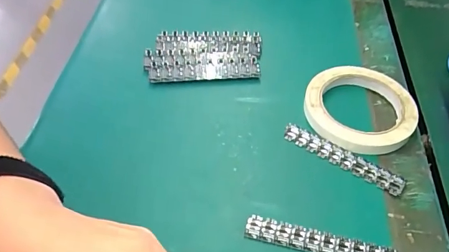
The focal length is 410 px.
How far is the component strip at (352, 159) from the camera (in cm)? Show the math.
Endpoints: (285, 128), (403, 190)
Actual span ≈ 11.6 cm
Apparent span = √((403 − 285)² + (190 − 128)²) = 133 px
Depth = focal length × actual span ÷ apparent span = 410 × 11.6 ÷ 133 = 35.8 cm
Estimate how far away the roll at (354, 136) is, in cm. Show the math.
Endpoints: (303, 110), (418, 110)
Actual span ≈ 10.9 cm
Apparent span = 418 − 303 = 115 px
Depth = focal length × actual span ÷ apparent span = 410 × 10.9 ÷ 115 = 38.9 cm
